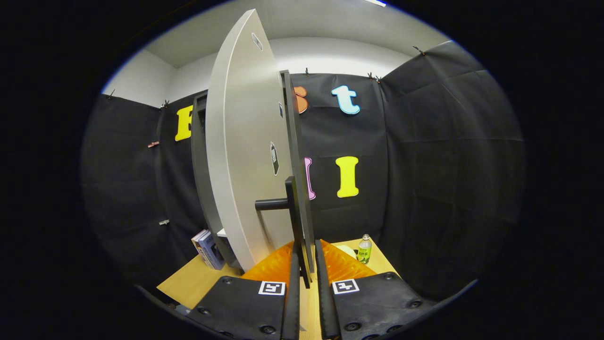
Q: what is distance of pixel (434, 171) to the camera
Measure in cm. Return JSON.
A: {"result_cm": 61.3}
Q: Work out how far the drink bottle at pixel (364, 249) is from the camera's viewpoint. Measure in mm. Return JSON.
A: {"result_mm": 557}
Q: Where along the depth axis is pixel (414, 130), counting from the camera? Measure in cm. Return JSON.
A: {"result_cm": 72.6}
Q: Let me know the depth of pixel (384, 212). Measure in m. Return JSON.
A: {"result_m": 1.032}
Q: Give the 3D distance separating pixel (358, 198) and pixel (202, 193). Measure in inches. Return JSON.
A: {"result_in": 36.0}
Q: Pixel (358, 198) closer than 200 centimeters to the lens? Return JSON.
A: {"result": true}
